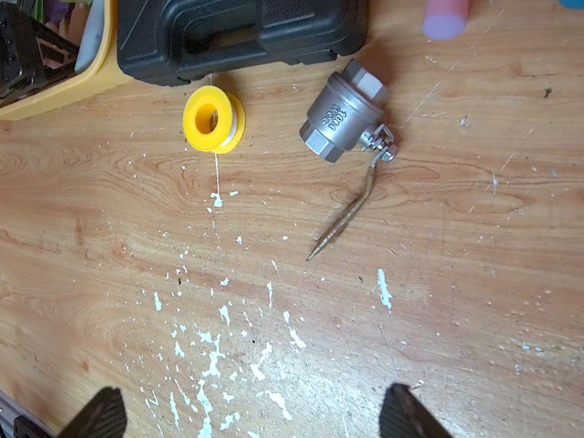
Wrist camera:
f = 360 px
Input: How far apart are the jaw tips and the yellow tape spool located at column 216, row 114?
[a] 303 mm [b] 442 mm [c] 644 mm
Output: [a] 303 mm
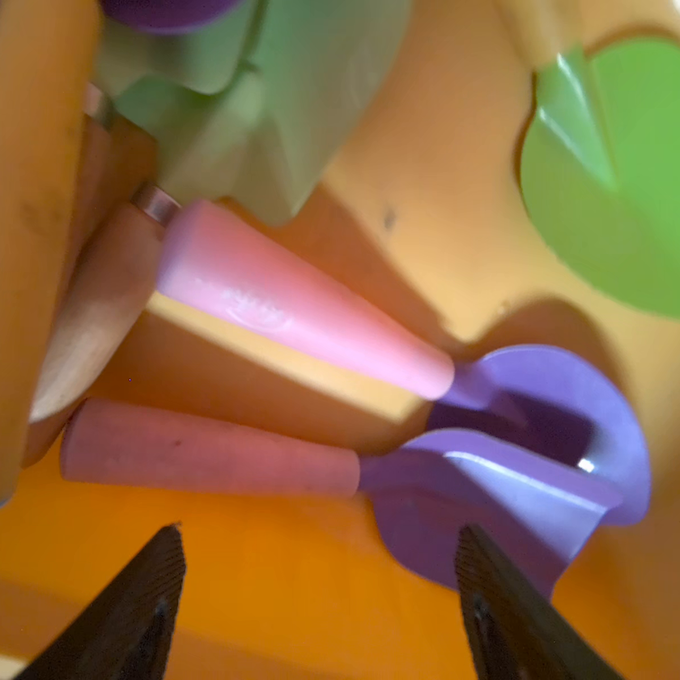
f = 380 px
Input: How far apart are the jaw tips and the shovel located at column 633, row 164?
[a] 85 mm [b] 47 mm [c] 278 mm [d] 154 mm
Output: [d] 154 mm
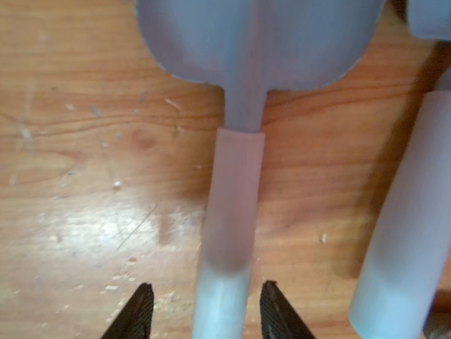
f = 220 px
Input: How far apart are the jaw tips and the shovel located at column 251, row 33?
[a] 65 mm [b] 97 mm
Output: [b] 97 mm
